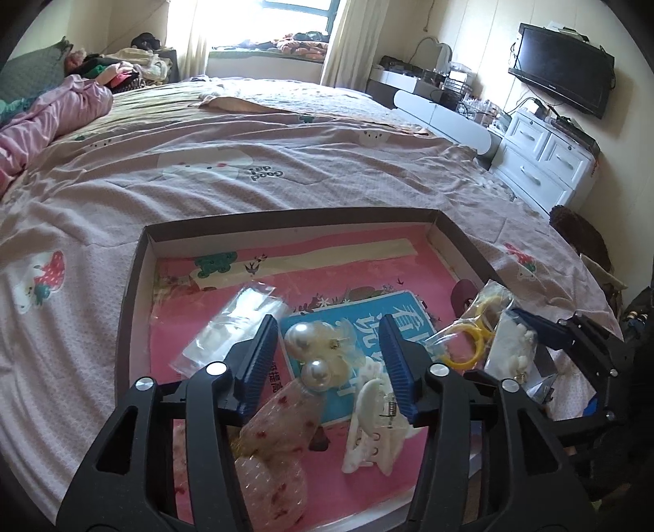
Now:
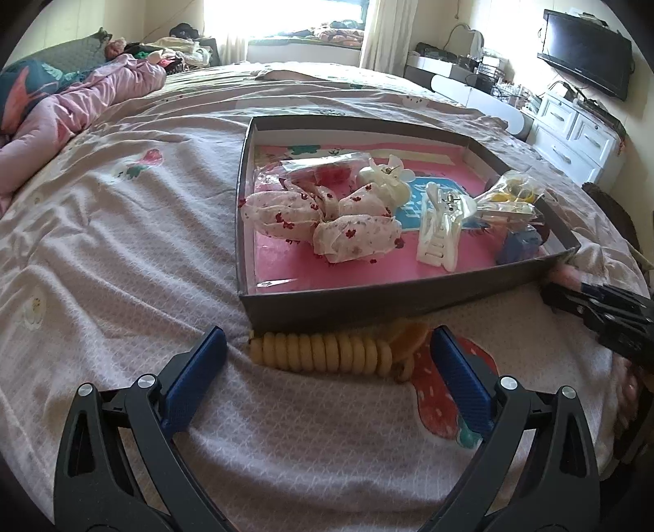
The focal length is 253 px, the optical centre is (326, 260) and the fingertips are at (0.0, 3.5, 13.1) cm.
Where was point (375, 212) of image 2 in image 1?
[286, 449]
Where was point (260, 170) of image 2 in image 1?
[157, 318]
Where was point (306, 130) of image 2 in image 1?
[218, 235]
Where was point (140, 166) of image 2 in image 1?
[43, 289]
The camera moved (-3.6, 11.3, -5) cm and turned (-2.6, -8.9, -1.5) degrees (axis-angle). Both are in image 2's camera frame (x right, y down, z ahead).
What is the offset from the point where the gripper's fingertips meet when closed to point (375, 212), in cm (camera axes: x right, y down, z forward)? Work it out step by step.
In image 1: (286, 449)
Lens distortion: too large to triangulate
Depth ≈ 14.8 cm
Right of the camera ≈ 3.0 cm
Down from the camera ≈ -2.9 cm
From the fingertips = (right, down, depth) - fingertips = (3.0, -2.9, 14.8) - (0.0, 3.5, 13.1) = (3.0, -6.4, 1.7) cm
Between the fingers? no
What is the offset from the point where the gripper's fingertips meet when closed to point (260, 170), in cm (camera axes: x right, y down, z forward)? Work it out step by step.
In image 1: (157, 318)
Lens distortion: too large to triangulate
Depth ≈ 21.4 cm
Right of the camera ≈ -5.9 cm
Down from the camera ≈ -8.2 cm
From the fingertips = (right, down, depth) - fingertips = (-5.9, -8.2, 21.4) - (0.0, 3.5, 13.1) = (-5.9, -11.7, 8.3) cm
Between the fingers? no
